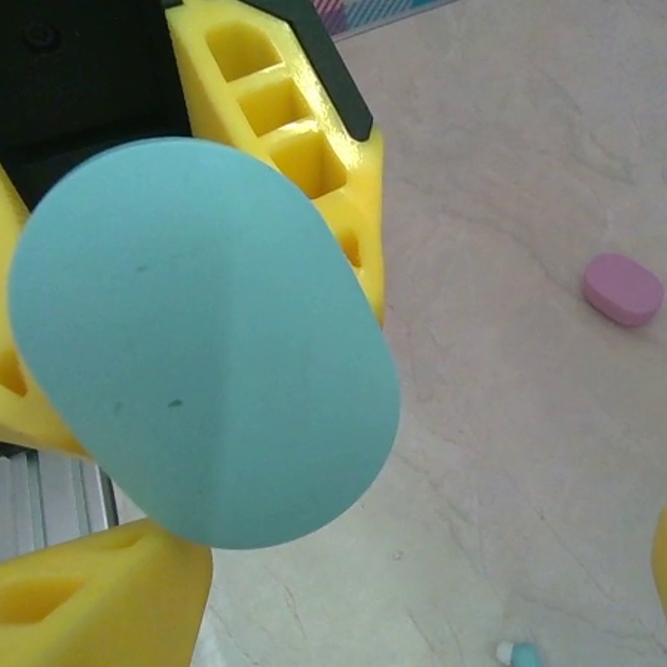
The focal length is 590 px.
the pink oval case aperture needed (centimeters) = 5.8
